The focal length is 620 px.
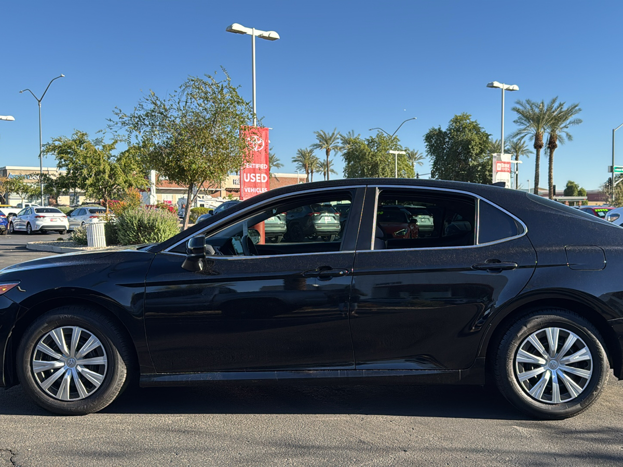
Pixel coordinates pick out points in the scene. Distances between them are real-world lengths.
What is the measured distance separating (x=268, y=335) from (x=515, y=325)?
5.40 ft

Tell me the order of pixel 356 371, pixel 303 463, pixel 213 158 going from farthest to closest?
1. pixel 213 158
2. pixel 356 371
3. pixel 303 463

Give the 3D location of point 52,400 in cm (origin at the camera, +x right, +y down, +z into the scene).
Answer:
(-177, 114, 428)

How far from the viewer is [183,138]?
17.4 meters

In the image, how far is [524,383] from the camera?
410 centimetres

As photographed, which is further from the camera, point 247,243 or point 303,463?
point 247,243

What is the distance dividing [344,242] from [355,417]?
4.01ft

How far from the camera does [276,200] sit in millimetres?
4362

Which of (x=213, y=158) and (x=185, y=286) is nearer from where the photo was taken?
(x=185, y=286)

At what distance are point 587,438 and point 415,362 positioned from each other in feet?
3.83

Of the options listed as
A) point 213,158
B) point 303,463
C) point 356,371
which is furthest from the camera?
point 213,158

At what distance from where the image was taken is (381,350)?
410 centimetres

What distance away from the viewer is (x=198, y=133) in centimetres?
1734

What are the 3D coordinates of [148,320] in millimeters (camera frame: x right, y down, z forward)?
(-1090, 581, 4158)

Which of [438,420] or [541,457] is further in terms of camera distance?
[438,420]

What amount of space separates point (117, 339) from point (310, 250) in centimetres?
148

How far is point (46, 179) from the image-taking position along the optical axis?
40763mm

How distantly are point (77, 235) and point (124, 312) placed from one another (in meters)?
19.6

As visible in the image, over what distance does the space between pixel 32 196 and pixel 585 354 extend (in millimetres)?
72530

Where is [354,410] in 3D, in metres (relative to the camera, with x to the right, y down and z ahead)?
(0.31, 1.27, 4.43)

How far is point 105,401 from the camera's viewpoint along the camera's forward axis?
426 centimetres

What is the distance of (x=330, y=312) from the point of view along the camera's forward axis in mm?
4045

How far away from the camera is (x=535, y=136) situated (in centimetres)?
4200
